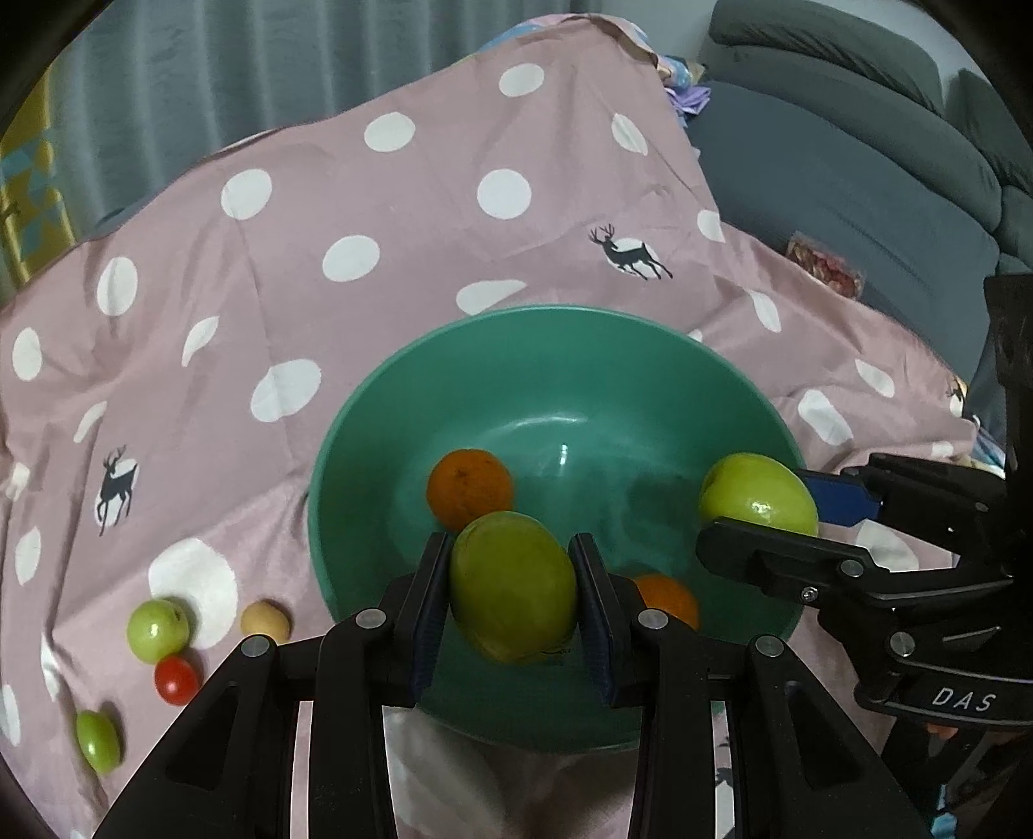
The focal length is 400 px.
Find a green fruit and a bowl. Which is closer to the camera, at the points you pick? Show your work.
Green fruit: at (514, 584), depth ≈ 9.2 cm
Bowl: at (607, 415), depth ≈ 24.2 cm
Compare the depths: 9.2 < 24.2
Answer: green fruit
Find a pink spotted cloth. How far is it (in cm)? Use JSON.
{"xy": [206, 339], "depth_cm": 32.7}
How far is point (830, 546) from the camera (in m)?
0.08
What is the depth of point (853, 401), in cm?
29.3
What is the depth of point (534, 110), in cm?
38.9
